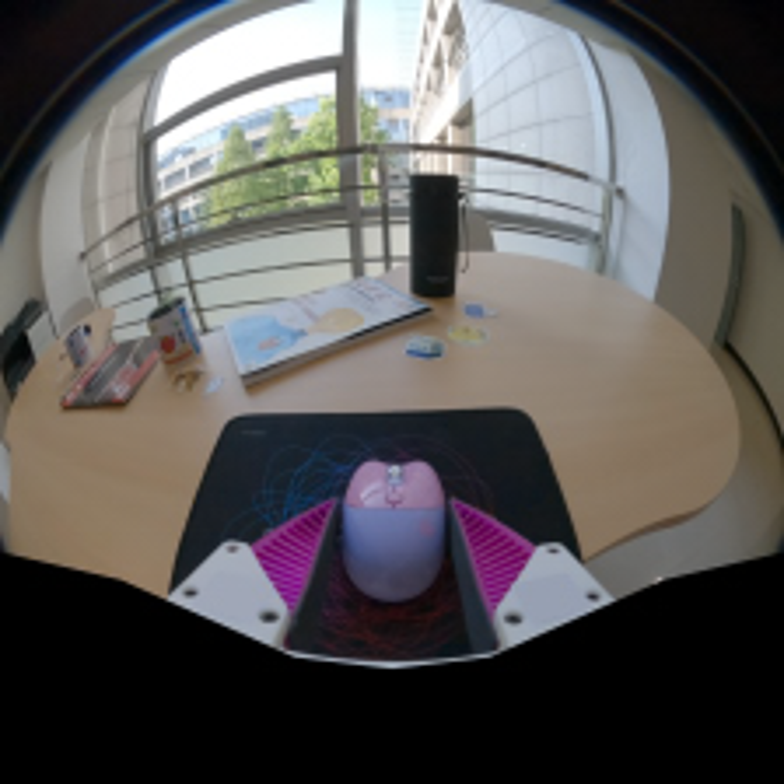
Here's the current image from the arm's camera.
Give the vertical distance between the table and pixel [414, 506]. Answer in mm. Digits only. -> 48
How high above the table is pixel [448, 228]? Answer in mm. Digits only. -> 121
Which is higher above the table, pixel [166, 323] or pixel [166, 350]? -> pixel [166, 323]
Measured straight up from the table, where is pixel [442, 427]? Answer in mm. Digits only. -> 0
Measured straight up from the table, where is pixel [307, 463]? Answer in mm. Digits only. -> 0
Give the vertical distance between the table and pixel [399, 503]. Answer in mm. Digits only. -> 49
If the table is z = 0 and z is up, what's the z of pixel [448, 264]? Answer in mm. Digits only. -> 58
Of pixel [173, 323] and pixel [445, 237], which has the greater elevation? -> pixel [445, 237]
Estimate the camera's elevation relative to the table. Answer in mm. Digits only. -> 202
